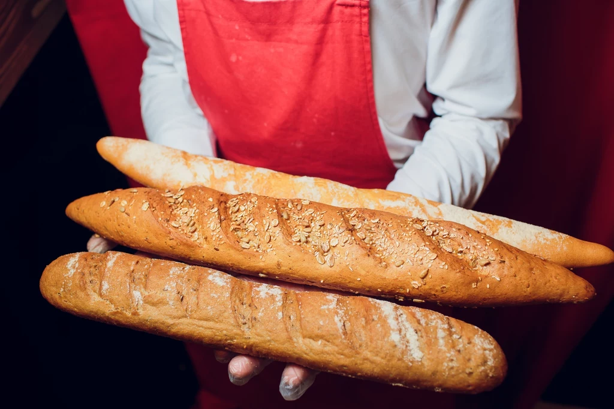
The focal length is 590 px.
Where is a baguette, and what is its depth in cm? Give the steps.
Pixel: (328, 245)
Edge pixels: (70, 208), (593, 289)
Apparent span = sqrt((593 - 70)^2 + (289 - 208)^2) = 529 px
Real span ≈ 51.0 cm
Depth = focal length * real span / apparent span = 590 * 51.0 / 529 = 56.9 cm
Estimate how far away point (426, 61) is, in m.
0.639
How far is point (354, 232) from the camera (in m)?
0.574
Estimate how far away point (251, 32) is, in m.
0.629
